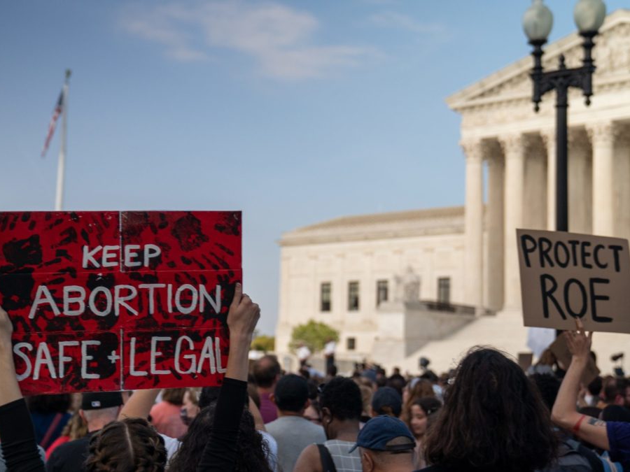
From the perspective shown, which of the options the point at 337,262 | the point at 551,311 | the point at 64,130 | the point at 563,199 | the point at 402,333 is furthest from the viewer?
the point at 337,262

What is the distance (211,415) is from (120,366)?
39cm

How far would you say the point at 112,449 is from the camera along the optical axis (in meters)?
3.59

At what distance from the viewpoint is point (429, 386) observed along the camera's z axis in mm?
8140

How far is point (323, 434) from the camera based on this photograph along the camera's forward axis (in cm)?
651

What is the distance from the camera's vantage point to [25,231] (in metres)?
3.73

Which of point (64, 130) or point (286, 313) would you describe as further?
point (286, 313)

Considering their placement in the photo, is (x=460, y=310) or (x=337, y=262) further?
(x=337, y=262)

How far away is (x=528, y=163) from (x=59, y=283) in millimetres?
49885

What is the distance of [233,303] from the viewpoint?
3753 millimetres

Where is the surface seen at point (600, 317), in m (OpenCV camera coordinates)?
(1.76, 0.50, 6.27)

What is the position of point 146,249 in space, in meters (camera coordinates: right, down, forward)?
(-0.63, 0.05, 3.86)

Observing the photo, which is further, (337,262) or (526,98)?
(337,262)

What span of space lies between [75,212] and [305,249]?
7405 cm

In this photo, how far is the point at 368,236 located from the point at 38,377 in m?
69.8

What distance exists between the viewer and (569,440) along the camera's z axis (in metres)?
4.88

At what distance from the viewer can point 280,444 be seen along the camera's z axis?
20.9 feet

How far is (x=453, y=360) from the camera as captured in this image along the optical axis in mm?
4321

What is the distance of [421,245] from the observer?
70056 millimetres

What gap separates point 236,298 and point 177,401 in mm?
4432

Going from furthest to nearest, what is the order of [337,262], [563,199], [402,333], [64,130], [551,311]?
[337,262] → [402,333] → [64,130] → [563,199] → [551,311]

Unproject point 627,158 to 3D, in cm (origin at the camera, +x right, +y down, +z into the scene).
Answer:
(1511, -376, 4927)

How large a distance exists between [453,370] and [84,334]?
4.59 ft
